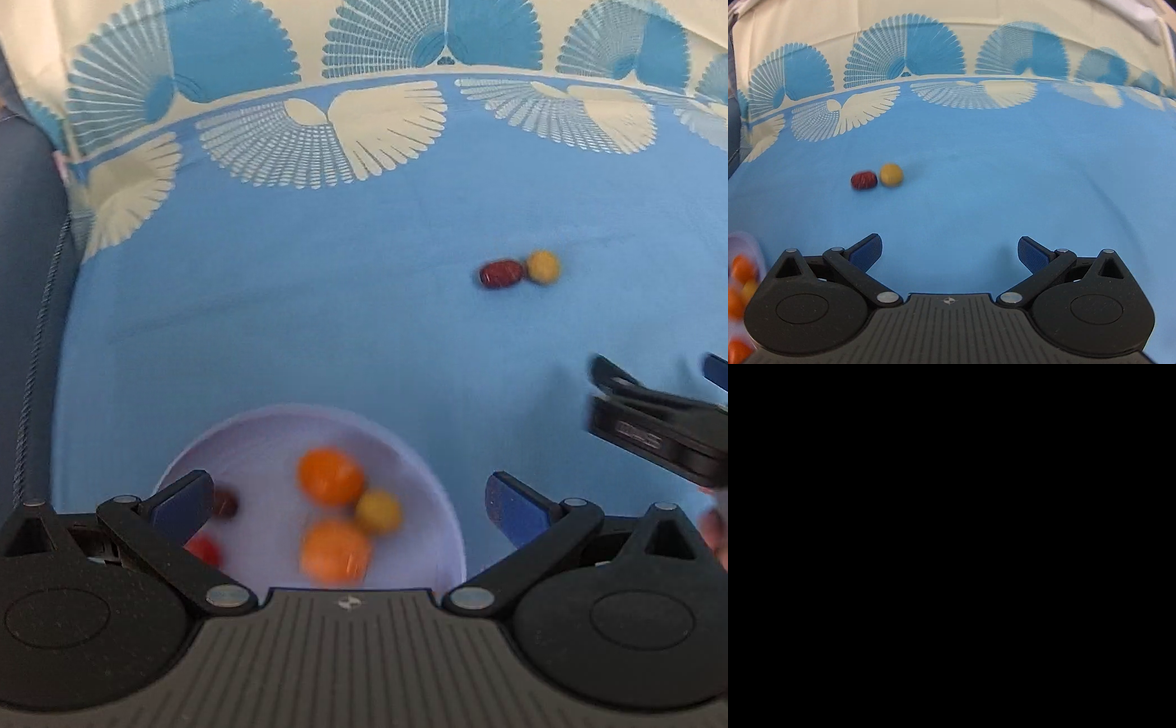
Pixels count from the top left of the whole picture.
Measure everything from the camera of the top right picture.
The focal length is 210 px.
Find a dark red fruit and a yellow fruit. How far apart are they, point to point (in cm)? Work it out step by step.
Dark red fruit: pixel (864, 180), depth ≈ 22.3 cm
Yellow fruit: pixel (891, 174), depth ≈ 22.2 cm
Difference in the image plane ≈ 3.5 cm
Depth difference = 22.3 - 22.2 = 0.1 cm
Straight-line distance = sqrt(difference in the image plane^2 + depth difference^2) = sqrt(3.5^2 + 0.1^2) = 3.5 cm
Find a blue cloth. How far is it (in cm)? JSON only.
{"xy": [979, 182], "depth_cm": 22.4}
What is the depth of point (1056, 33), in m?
0.382
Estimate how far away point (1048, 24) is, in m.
0.367
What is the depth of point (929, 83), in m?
0.420
